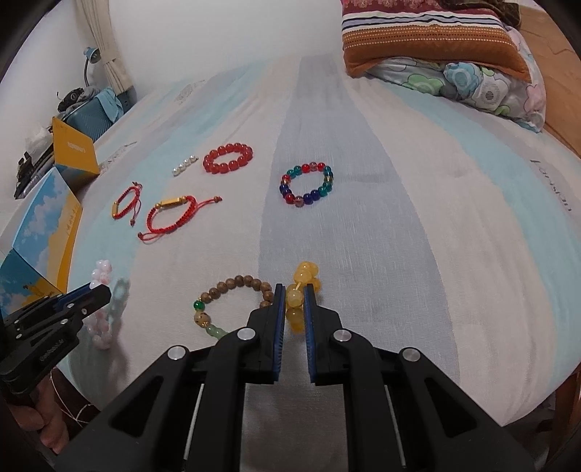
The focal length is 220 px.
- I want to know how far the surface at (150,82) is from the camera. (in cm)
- approx. 88.0 centimetres
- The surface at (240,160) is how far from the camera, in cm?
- approx. 28.1 centimetres
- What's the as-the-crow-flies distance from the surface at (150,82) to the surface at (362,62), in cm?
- approx. 117.9 centimetres
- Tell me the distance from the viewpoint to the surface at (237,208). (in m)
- approx. 0.227 metres
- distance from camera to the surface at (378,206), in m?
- approx. 0.205 metres
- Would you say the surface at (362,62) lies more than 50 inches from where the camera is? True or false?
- false
